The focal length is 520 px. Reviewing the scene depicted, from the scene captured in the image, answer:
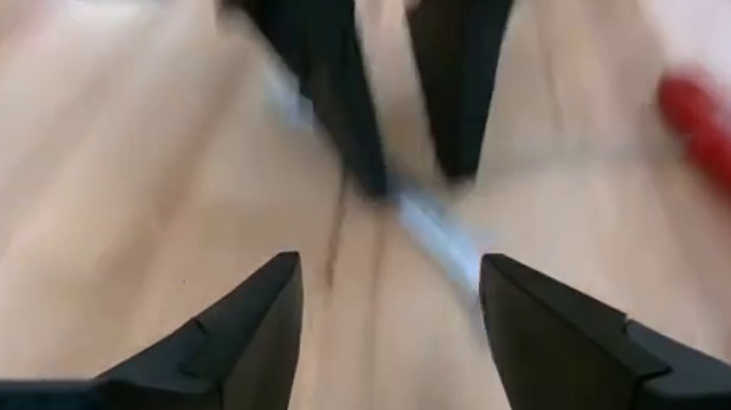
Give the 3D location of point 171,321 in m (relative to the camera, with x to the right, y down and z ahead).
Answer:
(-0.048, 0.029, 0.126)

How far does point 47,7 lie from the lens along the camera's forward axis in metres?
0.207

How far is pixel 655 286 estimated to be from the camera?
0.153 meters

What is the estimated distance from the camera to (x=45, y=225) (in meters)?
0.139

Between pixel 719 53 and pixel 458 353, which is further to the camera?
pixel 719 53

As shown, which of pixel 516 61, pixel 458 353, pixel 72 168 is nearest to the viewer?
pixel 458 353

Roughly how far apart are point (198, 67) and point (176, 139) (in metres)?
0.040

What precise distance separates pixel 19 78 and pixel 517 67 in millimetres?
191

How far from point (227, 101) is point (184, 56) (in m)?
0.032

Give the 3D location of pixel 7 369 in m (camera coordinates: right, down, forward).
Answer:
(-0.081, 0.037, 0.113)

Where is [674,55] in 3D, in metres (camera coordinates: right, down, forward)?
(0.141, -0.069, 0.239)

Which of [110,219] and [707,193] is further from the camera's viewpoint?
[707,193]

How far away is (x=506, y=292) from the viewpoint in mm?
89

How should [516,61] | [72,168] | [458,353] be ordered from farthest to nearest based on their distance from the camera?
[516,61] → [72,168] → [458,353]

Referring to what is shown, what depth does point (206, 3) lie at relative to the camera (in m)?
0.222

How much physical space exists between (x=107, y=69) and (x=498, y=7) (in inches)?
5.46

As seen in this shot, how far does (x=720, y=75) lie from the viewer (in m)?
0.232

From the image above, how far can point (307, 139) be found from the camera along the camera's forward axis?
0.573 ft

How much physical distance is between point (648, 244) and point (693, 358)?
107mm

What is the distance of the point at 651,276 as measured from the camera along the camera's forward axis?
6.11 inches

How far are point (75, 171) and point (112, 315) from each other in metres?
0.053

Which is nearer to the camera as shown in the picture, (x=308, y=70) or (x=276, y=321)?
(x=276, y=321)

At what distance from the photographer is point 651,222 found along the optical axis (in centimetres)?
16.9
